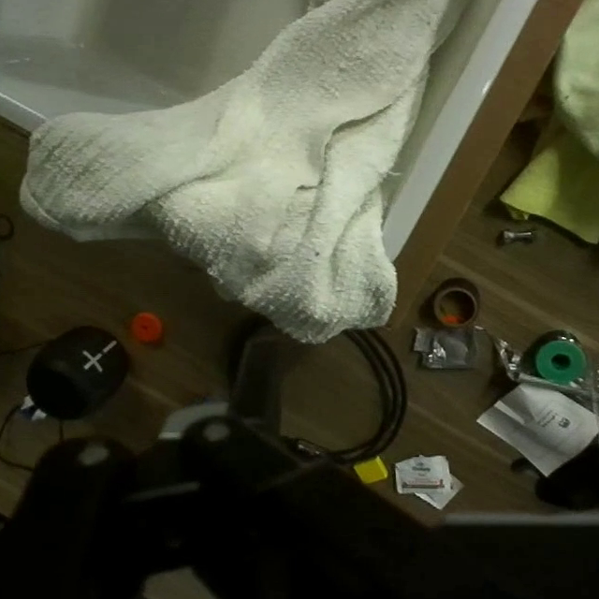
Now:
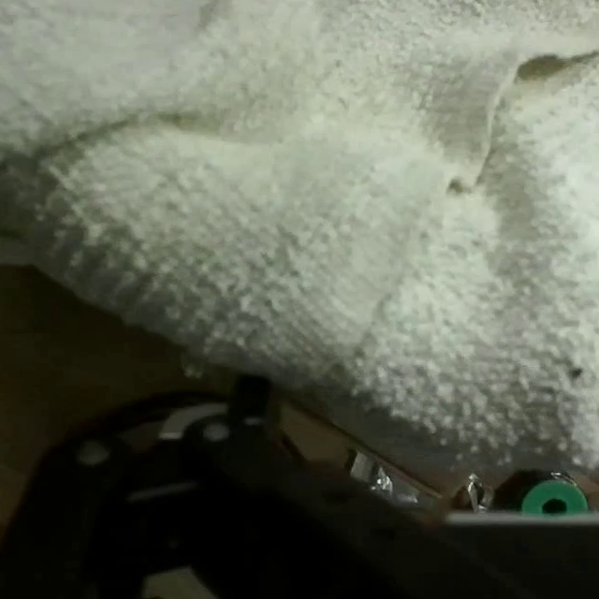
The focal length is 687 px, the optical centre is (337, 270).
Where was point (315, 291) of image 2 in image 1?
[249, 234]
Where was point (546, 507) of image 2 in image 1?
[554, 360]
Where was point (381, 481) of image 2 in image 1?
[437, 350]
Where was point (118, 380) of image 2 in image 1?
hidden
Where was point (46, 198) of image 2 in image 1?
[160, 212]
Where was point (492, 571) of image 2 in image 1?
on the gripper
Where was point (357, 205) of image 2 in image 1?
[261, 201]
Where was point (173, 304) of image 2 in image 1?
[205, 243]
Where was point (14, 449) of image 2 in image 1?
[197, 345]
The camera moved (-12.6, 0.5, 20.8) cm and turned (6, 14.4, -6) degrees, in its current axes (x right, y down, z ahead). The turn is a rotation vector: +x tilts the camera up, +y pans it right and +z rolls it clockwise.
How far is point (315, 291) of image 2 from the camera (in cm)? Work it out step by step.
Same point in image 1: (249, 234)
Lens distortion: small
With the camera's turn undone = (249, 234) rotated by (-6, -14.4, 6) degrees = (65, 287)
Disparity in x = 65 − 315 = -250 px
Pixels from centre = 65 − 337 = -272 px
Depth = (focal length × move right − pixels from centre × move ahead) / disparity = (687 × (-12.6) − (-272) × 20.8) / (-250) = (-8656.2 − (-5657.6)) / (-250) = -2998.6 / (-250) = 12.0 cm
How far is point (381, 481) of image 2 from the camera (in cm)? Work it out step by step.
Same point in image 1: (437, 350)
Lens distortion: small
With the camera's turn undone = (437, 350) rotated by (-6, -14.4, 6) degrees = (251, 425)
Disparity in x = 251 − 381 = -130 px
Pixels from centre = 251 − 337 = -86 px
Depth = (focal length × move right − pixels from centre × move ahead) / disparity = (687 × (-12.6) − (-86) × 20.8) / (-130) = (-8656.2 − (-1788.8)) / (-130) = -6867.4 / (-130) = 52.8 cm
